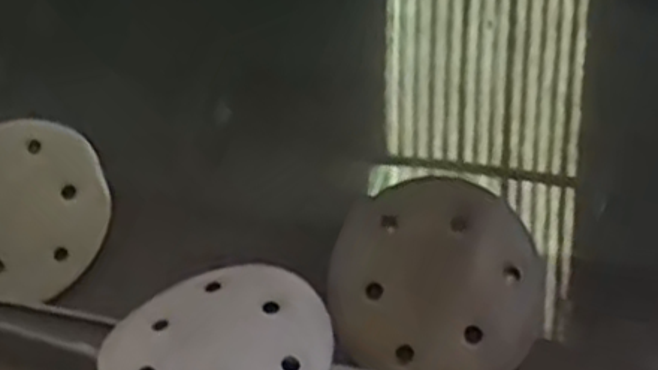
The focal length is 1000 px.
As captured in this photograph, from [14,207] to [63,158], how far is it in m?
0.042

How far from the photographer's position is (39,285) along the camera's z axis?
1.930ft

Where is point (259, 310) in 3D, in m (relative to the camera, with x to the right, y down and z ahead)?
(-0.038, 0.068, 0.544)

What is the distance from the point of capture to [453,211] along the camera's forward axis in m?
0.564

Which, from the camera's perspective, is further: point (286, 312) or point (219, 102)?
point (219, 102)

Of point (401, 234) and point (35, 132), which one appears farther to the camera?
point (35, 132)

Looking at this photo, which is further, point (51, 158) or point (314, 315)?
point (51, 158)

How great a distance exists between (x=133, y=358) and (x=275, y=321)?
0.255 ft

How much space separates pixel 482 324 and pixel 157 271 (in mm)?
192

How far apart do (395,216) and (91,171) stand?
7.34 inches

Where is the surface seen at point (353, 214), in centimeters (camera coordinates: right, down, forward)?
(1.4, 1.7, 57.2)

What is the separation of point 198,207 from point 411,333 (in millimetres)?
152

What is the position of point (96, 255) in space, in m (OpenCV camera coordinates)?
(-0.138, 0.042, 0.591)

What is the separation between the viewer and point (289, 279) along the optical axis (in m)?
0.560

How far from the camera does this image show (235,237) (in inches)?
23.84

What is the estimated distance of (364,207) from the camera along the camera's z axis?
1.871 ft

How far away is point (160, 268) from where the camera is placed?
591 mm

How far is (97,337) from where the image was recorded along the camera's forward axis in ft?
1.808

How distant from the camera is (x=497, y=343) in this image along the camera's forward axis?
0.555 meters

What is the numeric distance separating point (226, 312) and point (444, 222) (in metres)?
0.132

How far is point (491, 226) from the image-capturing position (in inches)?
22.15
